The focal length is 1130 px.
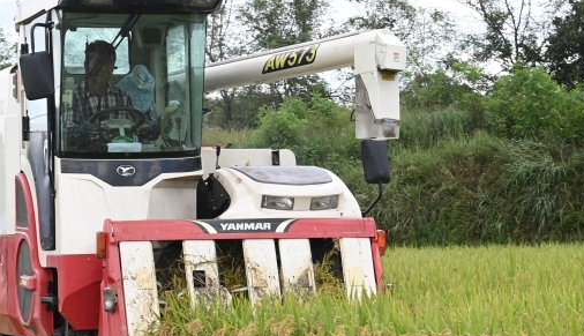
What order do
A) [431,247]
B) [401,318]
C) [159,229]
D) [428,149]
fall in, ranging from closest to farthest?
[401,318] → [159,229] → [431,247] → [428,149]

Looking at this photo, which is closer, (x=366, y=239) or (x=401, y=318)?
(x=401, y=318)

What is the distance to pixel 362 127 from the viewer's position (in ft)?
25.1

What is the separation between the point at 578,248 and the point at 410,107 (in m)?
12.3

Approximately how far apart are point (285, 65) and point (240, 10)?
2279 cm

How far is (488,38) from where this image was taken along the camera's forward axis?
29.3 meters

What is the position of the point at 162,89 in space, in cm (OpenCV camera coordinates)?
(-88, -53, 769)

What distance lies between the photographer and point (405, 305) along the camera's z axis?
239 inches

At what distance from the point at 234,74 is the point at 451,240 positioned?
36.1ft

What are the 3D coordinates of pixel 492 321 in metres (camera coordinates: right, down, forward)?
(0.92, 0.70, 5.17)

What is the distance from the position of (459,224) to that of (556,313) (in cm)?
1406

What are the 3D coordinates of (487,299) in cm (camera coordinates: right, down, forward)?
(110, 74, 634)

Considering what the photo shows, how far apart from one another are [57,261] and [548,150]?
13521 millimetres

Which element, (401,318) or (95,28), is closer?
(401,318)

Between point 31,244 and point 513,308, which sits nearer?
point 513,308

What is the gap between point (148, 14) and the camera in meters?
7.60

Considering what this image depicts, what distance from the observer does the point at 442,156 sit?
20.6 metres

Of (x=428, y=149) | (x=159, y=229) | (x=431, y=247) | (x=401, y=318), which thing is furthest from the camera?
(x=428, y=149)

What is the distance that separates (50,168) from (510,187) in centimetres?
1300

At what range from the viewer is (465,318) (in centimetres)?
535

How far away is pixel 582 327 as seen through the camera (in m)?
4.84

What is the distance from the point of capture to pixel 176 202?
761 centimetres

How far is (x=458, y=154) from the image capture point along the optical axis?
2040 centimetres
